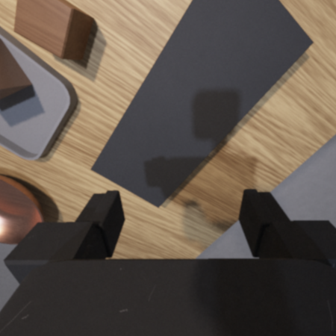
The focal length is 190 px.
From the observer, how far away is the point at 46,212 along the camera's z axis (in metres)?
0.318

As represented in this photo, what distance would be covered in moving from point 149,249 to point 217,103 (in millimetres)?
286

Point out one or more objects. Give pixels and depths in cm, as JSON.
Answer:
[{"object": "box", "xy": [201, 88], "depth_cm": 18.3}, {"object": "tray", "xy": [22, 108], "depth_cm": 22.9}, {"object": "cube", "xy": [52, 22], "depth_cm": 15.3}]

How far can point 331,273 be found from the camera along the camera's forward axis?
45mm

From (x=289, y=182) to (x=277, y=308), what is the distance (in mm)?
1549

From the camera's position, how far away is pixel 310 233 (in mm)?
67

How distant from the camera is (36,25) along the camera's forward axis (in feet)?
0.507

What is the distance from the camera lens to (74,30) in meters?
0.162

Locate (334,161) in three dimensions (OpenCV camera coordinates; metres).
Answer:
(1.143, -0.049, 1.201)

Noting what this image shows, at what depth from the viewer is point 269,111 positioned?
21.0cm

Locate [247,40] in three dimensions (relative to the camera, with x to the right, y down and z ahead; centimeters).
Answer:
(7.2, -11.4, 16.0)

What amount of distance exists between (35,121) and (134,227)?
0.690ft

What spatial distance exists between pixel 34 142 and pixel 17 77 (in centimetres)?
8.2

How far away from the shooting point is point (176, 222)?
12.24 inches

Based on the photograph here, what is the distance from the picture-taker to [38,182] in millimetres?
288
